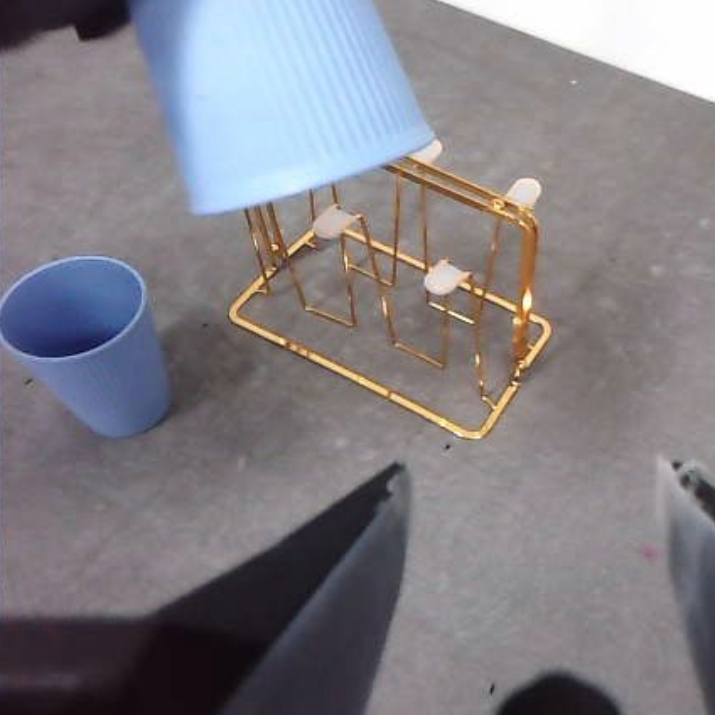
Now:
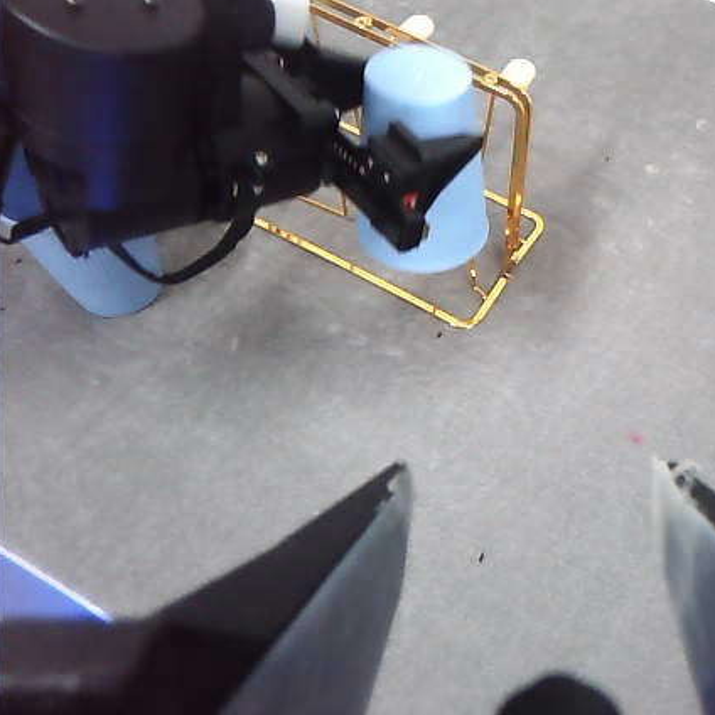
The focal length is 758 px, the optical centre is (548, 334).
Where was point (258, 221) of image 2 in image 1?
[267, 334]
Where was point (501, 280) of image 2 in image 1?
[510, 389]
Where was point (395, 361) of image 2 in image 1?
hidden
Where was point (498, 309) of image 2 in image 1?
[507, 418]
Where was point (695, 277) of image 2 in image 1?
[704, 380]
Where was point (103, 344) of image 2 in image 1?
[110, 467]
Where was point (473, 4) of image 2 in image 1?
[478, 110]
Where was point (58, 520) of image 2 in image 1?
hidden
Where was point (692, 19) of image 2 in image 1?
[692, 119]
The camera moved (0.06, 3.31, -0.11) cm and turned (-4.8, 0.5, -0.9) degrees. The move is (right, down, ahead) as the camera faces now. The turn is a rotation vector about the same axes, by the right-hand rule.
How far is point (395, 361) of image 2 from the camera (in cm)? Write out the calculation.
Match in image 1: hidden, so can't triangulate
Depth by eye: about 52.3 cm
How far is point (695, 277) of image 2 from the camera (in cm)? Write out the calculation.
Match in image 1: (704, 380)
Lens distortion: small
Corrected for the turn = (704, 380) rotated by (4.8, -0.5, 0.9) degrees = (697, 319)
Shift in y = 319 - 277 = 42 px
Pixels from centre = 319 - 334 = -15 px
Depth = (focal length * move down - pixels from centre * move ahead) / shift = (758 * 3.31 - (-15) * (-0.11)) / 42 = (2508.98 - 1.65) / 42 = 2507.33 / 42 = 59.7 cm
